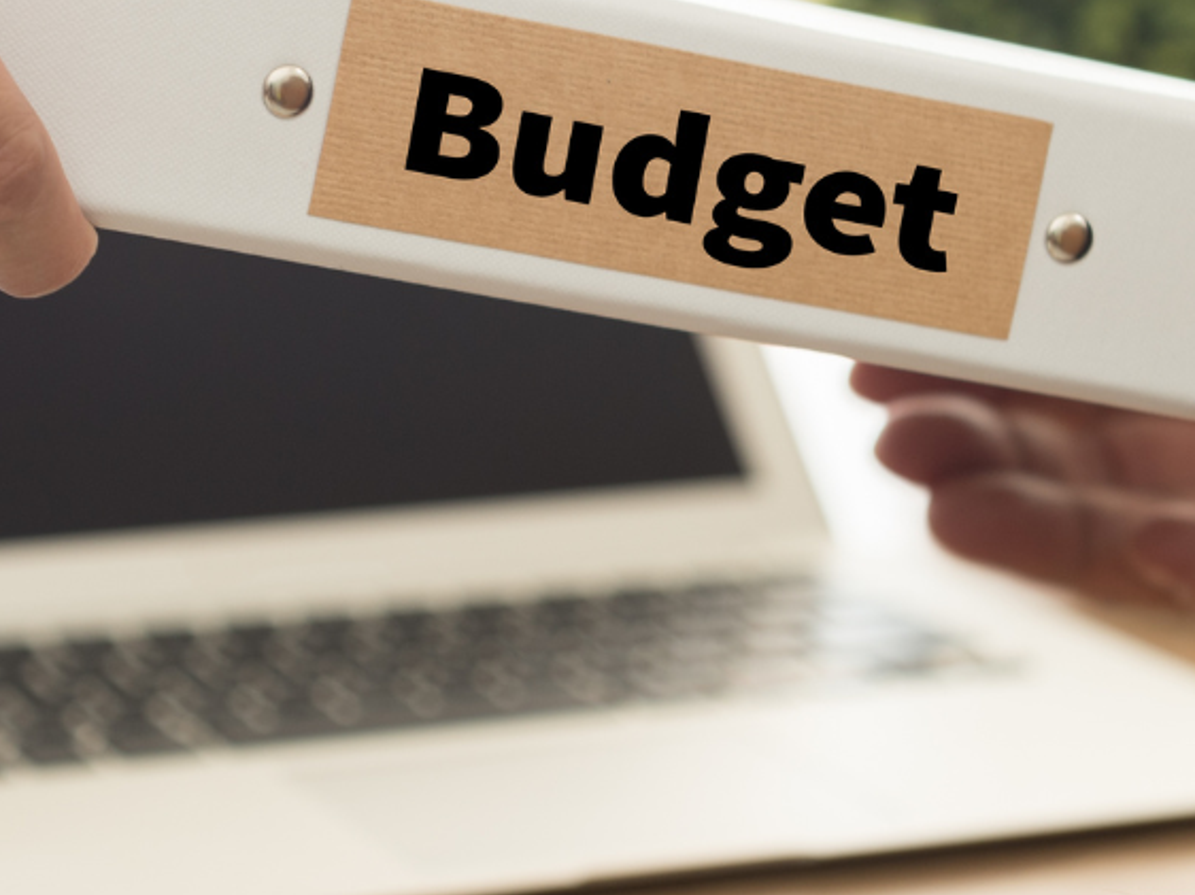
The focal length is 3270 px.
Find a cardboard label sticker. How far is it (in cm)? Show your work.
Position in the image: (679, 169)
Edge pixels: (334, 98), (1030, 232)
Apparent size = √((1030 − 334)² + (232 − 98)²) = 709 px
Actual size ≈ 10.3 cm
Depth = focal length × actual size / apparent size = 3270 × 10.3 / 709 = 47.5 cm
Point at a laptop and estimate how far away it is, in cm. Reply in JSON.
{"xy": [283, 600], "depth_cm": 75.0}
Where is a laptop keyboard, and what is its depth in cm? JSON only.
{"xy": [328, 677], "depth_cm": 70.0}
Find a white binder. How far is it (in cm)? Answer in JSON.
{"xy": [849, 177], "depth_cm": 48.1}
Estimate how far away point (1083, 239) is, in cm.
48.6
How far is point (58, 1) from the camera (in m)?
0.47
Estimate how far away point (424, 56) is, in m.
0.47
